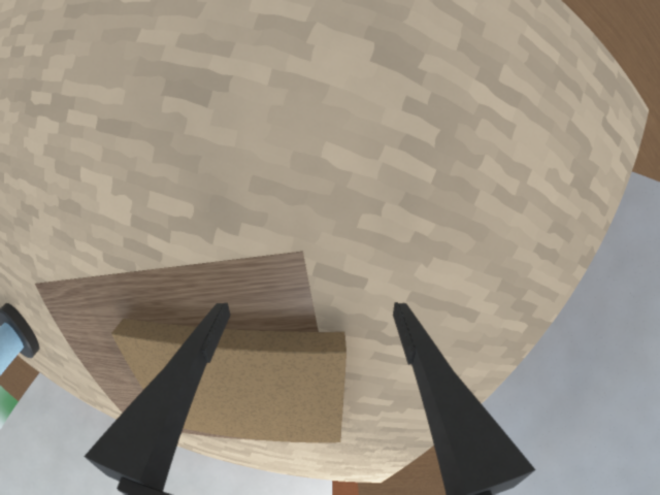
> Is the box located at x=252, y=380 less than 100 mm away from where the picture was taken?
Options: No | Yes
No
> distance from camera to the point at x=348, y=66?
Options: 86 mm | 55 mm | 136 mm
136 mm
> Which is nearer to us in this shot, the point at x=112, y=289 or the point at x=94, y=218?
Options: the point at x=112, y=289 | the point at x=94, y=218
the point at x=94, y=218
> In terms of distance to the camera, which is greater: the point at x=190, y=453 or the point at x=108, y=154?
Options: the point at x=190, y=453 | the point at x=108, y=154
the point at x=190, y=453
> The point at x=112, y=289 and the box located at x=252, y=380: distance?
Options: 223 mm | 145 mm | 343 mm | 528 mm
145 mm
